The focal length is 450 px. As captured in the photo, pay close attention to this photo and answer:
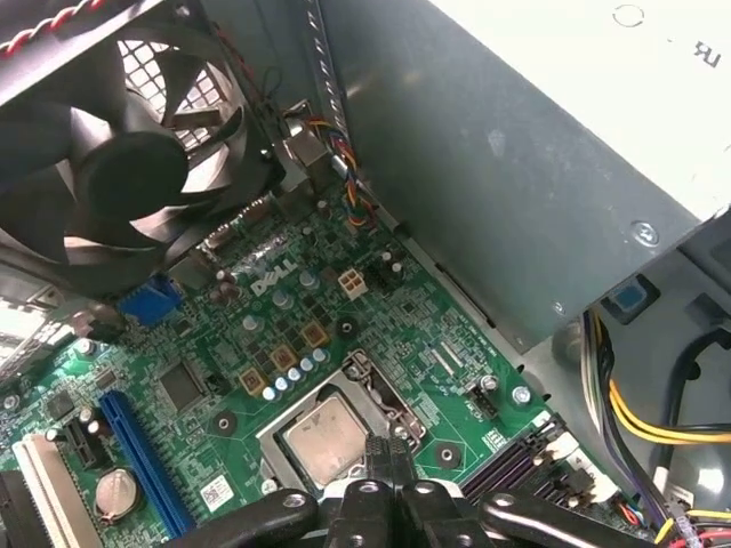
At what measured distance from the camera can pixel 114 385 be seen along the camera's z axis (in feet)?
0.752

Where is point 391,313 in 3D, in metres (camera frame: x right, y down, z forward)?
(0.013, 0.016, 0.225)

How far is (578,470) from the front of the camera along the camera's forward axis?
0.176 m

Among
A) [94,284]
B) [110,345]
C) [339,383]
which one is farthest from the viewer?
[110,345]

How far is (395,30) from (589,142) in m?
0.064

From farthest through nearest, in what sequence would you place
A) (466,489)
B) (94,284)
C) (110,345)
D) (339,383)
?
(110,345)
(339,383)
(466,489)
(94,284)

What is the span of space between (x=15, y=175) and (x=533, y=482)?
21.6 centimetres

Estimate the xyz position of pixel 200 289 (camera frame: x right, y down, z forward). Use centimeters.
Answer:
(-8.7, 0.5, 23.7)

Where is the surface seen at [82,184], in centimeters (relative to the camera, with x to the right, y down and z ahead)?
(-8.6, -2.9, 13.7)

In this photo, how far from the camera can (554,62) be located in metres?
0.092

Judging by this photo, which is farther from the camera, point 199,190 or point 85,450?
point 85,450

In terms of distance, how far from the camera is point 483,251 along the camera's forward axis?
6.80 inches

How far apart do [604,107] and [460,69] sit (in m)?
0.037

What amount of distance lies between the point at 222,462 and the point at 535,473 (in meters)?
0.141

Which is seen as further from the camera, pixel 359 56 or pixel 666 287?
pixel 666 287

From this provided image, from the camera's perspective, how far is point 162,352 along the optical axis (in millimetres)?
232

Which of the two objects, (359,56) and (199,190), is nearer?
(359,56)

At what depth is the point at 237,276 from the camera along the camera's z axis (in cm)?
24.0

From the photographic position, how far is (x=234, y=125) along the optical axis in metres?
0.165

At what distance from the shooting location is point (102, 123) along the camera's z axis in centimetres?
13.4

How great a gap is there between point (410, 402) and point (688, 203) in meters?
0.153

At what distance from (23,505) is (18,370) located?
0.217 feet

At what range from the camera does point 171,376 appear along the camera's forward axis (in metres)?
0.225
